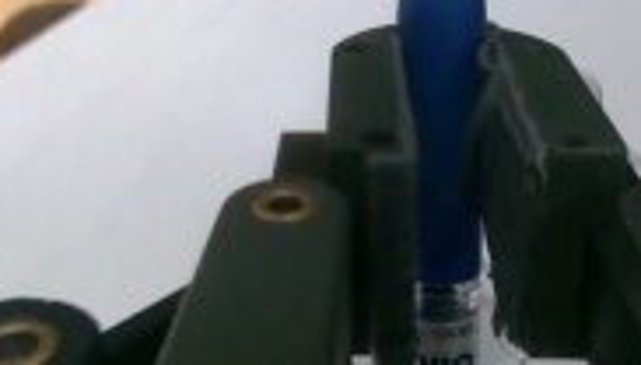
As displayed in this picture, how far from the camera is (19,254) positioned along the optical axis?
25.4cm

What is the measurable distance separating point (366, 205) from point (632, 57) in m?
0.275

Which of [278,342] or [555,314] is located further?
[555,314]

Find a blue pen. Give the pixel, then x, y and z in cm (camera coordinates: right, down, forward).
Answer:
(439,64), at (1.7, -1.7, 10.7)

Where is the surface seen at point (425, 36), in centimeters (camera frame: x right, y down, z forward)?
(1.5, -2.1, 10.7)

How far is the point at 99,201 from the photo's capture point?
10.50 inches

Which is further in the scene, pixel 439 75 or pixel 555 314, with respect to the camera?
pixel 439 75

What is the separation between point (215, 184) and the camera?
0.894 ft

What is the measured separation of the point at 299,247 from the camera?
74mm

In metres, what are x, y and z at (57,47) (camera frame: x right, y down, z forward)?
(-0.103, -0.054, 0.311)

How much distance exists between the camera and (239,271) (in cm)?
7.1

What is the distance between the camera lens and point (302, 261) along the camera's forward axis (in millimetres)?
72

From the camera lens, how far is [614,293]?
77mm

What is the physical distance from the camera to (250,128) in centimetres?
28.9

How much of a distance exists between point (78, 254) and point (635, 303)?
213 mm

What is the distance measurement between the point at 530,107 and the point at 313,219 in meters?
0.032

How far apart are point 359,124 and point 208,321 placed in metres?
0.034

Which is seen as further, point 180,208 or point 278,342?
point 180,208
